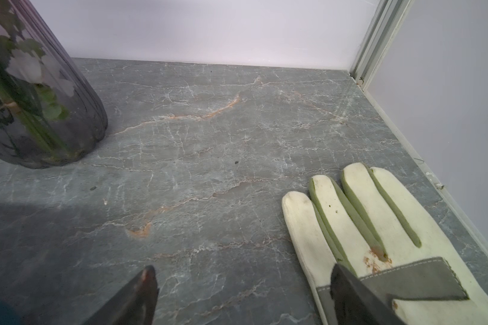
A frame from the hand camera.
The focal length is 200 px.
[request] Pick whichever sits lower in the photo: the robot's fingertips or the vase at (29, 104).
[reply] the robot's fingertips
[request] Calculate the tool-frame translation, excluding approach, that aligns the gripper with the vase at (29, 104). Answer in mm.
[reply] left by 180 mm; up by 55 mm
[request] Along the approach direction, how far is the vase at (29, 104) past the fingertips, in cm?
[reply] 10.7 cm
